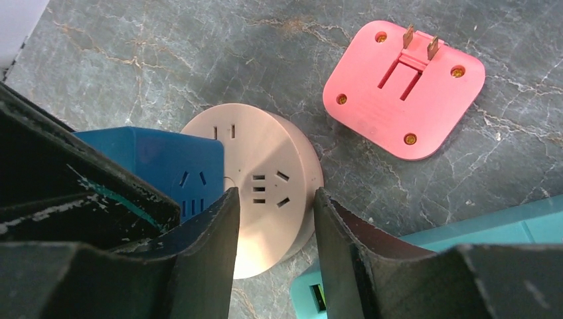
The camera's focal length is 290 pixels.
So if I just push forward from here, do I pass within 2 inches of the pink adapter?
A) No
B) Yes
A) No
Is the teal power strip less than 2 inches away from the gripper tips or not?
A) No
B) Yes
A) No
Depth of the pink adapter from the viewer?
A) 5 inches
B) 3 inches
A) 5 inches
